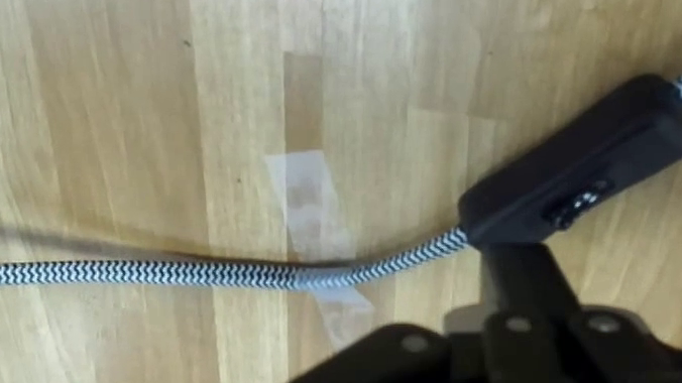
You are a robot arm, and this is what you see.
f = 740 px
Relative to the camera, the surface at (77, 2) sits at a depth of 20.5 cm.
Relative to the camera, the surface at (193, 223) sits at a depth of 22.8 cm.
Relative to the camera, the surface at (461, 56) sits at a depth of 17.8 cm.
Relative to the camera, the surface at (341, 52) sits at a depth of 18.8 cm.
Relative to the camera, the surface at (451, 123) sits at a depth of 18.7 cm.
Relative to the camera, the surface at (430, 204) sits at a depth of 20.0 cm.
